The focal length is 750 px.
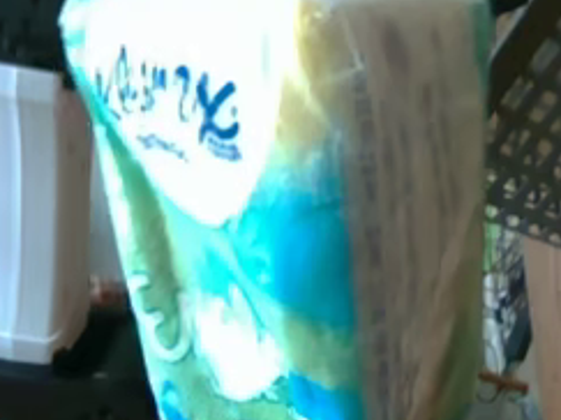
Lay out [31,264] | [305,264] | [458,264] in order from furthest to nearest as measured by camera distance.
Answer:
[31,264] → [458,264] → [305,264]

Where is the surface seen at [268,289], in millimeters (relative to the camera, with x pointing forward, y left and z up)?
(74, 1, -8)

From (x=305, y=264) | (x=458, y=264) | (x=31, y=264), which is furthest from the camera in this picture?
(x=31, y=264)

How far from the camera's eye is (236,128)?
7.3 centimetres

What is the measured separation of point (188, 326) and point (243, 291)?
2.2cm

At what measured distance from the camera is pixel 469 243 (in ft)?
0.323

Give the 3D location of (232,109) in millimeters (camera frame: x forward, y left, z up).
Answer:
(73, 4, 10)

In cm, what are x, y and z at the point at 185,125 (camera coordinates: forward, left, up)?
(8.0, 1.0, 0.9)

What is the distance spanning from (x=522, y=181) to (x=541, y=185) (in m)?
0.016

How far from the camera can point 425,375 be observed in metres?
0.090

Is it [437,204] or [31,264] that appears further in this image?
[31,264]

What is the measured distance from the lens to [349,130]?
0.222ft

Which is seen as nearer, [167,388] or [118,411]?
[167,388]

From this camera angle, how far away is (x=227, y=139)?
0.075m

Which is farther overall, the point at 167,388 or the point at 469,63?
the point at 167,388

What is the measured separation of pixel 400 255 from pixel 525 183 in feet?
1.844

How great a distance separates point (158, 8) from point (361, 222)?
0.108ft

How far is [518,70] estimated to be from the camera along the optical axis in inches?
21.28

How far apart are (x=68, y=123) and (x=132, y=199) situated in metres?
0.320

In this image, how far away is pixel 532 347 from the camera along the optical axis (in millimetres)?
861

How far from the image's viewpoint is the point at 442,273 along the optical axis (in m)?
0.090

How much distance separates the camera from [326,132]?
0.220ft

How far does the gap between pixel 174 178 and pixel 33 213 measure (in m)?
0.356
